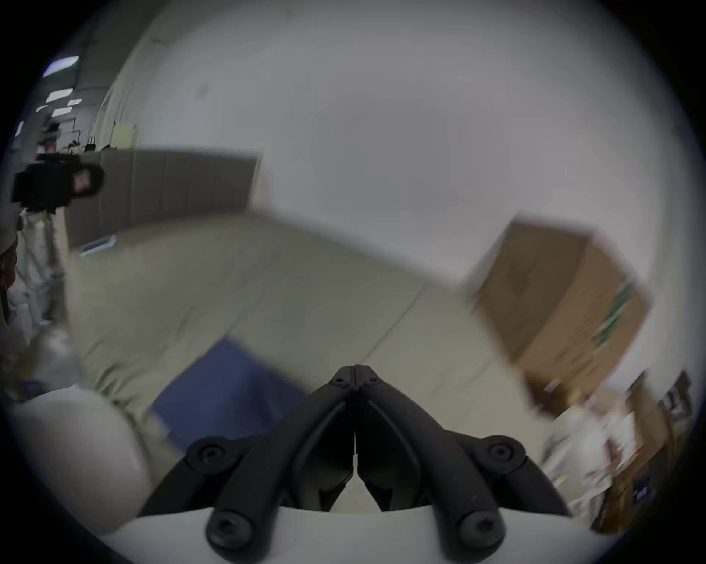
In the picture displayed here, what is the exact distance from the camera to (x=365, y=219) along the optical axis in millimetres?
1090

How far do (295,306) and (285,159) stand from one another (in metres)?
1.089

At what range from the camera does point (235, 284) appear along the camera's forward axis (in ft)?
1.474

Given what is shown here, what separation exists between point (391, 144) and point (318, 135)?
427mm

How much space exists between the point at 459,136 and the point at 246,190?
1227 millimetres

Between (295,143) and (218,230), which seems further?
(295,143)

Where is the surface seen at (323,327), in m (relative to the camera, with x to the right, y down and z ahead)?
(-0.060, 0.093, 0.416)

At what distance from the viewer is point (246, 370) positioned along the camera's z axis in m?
0.276

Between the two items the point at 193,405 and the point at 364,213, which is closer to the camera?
the point at 193,405

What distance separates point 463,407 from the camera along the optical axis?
313 mm

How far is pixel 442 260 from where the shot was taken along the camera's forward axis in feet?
3.370

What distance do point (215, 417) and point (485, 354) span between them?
0.608 m

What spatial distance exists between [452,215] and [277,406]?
103.6cm

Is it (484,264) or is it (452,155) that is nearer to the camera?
(452,155)

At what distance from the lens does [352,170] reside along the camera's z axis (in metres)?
1.011

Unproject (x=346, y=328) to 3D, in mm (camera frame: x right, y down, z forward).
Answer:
(-12, 98, 436)

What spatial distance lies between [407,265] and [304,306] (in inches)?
22.95

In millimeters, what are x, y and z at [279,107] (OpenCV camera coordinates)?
(-477, -1134, 987)

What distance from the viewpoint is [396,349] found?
42.0 centimetres

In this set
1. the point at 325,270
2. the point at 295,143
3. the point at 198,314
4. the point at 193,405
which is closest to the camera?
the point at 193,405

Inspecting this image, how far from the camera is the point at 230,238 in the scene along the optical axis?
65.2 cm

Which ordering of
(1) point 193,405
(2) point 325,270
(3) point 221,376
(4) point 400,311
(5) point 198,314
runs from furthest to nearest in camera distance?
(2) point 325,270, (4) point 400,311, (5) point 198,314, (3) point 221,376, (1) point 193,405

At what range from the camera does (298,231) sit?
0.900m
